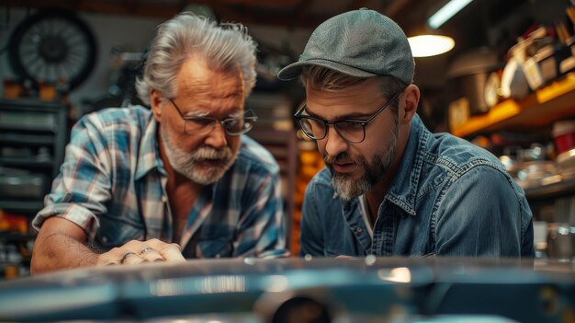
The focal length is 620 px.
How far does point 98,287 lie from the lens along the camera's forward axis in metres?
0.43

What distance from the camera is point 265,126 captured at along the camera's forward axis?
6.13 m

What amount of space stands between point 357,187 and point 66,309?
1028mm

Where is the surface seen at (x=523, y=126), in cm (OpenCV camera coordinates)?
(145, -21, 381)

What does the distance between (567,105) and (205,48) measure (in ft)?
7.00

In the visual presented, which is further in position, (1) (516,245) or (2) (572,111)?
(2) (572,111)

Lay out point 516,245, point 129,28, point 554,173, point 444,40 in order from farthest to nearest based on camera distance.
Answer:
point 129,28 → point 444,40 → point 554,173 → point 516,245

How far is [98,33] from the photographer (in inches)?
265

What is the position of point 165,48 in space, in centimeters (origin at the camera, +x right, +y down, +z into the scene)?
(-39, -36, 199)

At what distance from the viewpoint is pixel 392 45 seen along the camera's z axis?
1380 mm

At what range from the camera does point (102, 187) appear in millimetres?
1797

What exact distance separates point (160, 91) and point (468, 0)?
2283mm

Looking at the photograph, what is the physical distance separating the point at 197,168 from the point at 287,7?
5.42m

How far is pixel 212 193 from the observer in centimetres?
196

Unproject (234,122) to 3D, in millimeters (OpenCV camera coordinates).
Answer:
(-159, -116, 1866)

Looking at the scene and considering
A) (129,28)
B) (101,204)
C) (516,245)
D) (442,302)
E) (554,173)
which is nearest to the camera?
(442,302)

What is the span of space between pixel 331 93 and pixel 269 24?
228 inches

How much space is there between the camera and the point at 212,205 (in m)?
1.97

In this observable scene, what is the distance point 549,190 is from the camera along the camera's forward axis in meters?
2.95

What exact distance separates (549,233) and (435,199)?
61.3 inches

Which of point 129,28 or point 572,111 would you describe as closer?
point 572,111

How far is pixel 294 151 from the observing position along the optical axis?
18.0 feet

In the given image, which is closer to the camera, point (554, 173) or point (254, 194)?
point (254, 194)
